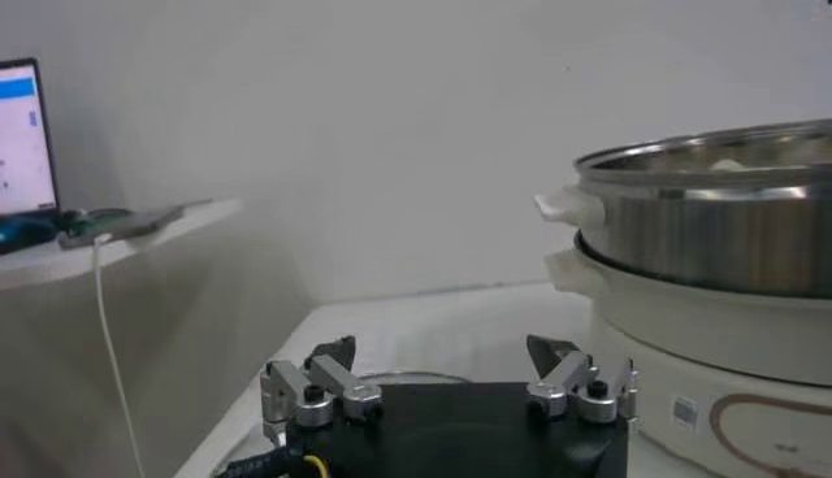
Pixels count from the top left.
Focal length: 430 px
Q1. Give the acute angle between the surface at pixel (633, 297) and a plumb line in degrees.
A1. 8 deg

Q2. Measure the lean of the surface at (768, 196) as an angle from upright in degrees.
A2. 5 deg

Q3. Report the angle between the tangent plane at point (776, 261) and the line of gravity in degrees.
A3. 1 deg

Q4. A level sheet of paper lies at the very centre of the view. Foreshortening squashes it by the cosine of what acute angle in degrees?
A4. 76 deg

